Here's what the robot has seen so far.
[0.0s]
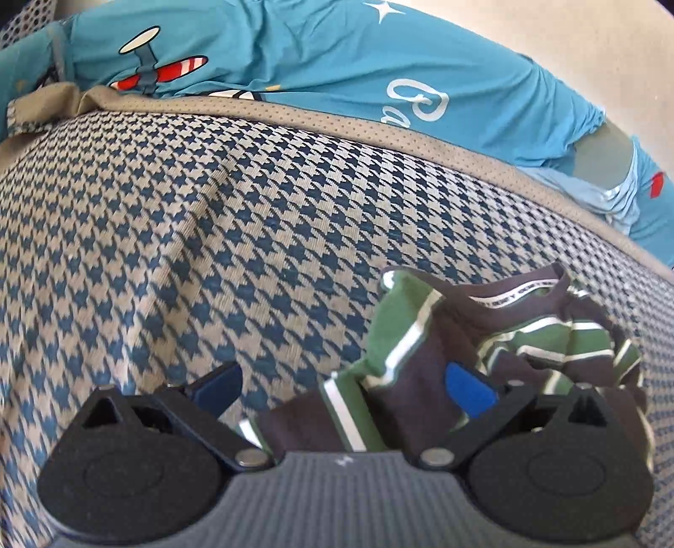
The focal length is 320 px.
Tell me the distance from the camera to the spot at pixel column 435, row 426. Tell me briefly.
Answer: Somewhere near 14.2 cm.
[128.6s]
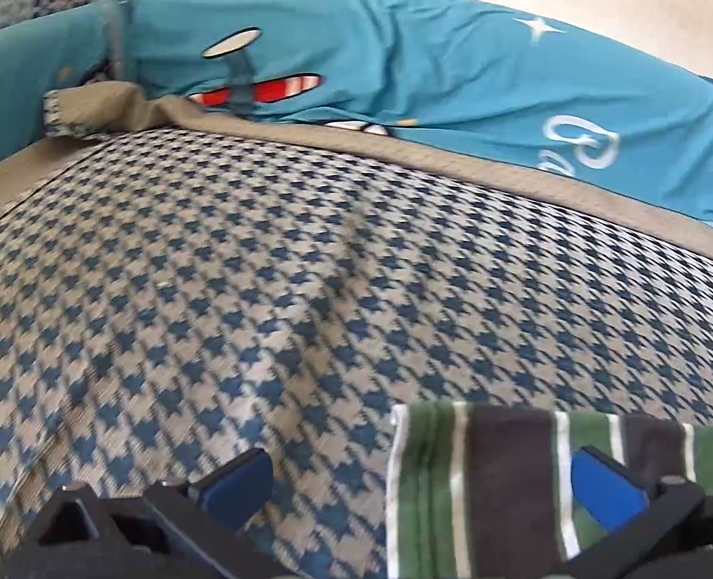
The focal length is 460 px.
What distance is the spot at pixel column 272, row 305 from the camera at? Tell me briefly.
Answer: About 26.8 cm.
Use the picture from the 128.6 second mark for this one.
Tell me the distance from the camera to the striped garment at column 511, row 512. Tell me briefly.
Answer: Maybe 16.4 cm.
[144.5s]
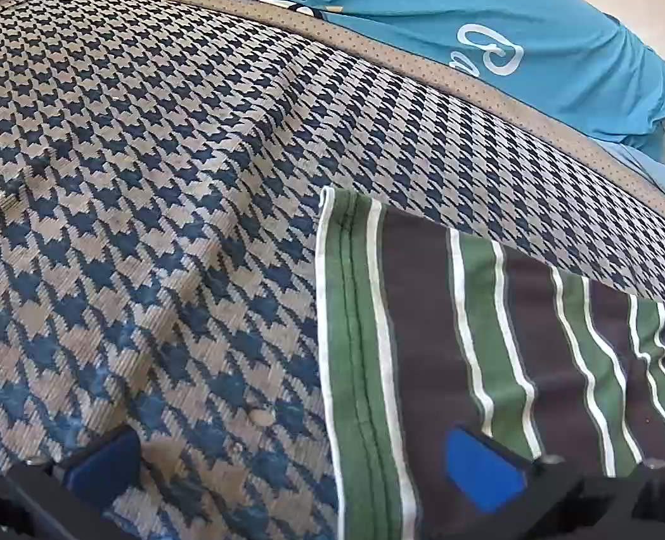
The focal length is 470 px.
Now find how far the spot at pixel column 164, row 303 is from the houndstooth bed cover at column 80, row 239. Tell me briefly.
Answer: Just about 5.5 cm.
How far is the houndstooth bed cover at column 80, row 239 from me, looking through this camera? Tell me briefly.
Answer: Somewhere near 19.0 cm.
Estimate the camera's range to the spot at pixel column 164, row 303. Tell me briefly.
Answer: Depth: 17.8 cm.
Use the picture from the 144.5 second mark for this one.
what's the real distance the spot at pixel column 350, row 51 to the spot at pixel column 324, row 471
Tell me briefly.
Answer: The distance is about 42.9 cm.
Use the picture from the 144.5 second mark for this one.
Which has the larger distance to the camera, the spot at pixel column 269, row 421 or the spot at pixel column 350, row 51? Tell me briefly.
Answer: Farther: the spot at pixel column 350, row 51
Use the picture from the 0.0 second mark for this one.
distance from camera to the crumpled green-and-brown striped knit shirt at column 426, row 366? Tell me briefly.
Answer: I'd say 15.2 cm.
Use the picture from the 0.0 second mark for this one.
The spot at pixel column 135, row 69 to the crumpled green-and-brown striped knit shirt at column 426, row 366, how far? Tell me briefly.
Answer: Around 50.1 cm.
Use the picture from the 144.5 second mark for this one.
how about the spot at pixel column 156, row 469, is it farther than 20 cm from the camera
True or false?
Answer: false
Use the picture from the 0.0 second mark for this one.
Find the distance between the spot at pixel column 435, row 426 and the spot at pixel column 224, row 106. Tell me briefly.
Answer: Roughly 38.1 cm in a straight line.
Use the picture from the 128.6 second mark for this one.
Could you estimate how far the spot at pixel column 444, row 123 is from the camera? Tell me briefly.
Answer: 43.7 cm, roughly.
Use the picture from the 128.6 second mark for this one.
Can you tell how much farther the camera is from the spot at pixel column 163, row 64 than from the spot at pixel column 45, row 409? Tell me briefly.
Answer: Just about 30.4 cm.
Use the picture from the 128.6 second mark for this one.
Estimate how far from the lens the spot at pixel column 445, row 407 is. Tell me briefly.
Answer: 19.3 cm, roughly.
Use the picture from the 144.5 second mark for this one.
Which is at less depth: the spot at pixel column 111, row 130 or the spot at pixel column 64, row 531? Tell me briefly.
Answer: The spot at pixel column 64, row 531.
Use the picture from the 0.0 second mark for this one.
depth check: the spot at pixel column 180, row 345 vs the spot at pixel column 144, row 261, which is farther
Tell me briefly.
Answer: I'd go with the spot at pixel column 144, row 261.
